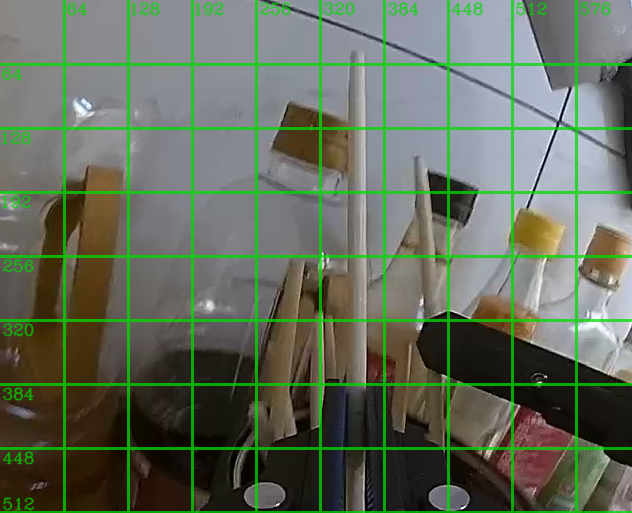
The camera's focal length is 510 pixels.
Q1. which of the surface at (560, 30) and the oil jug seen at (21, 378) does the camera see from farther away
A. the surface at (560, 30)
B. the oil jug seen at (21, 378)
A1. A

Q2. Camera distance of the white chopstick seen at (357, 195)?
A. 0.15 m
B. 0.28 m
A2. A

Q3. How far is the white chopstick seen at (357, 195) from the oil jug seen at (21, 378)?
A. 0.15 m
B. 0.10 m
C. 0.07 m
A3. A

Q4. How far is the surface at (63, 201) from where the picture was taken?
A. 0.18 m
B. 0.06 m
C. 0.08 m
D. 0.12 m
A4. A

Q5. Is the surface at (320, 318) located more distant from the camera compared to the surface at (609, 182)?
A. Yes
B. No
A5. B

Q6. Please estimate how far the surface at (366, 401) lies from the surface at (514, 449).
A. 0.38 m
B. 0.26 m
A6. B

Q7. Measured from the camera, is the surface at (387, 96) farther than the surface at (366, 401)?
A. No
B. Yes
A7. B

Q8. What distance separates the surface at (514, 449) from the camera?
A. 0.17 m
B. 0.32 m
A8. B

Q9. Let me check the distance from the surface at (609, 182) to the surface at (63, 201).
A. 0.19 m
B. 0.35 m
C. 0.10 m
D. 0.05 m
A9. B

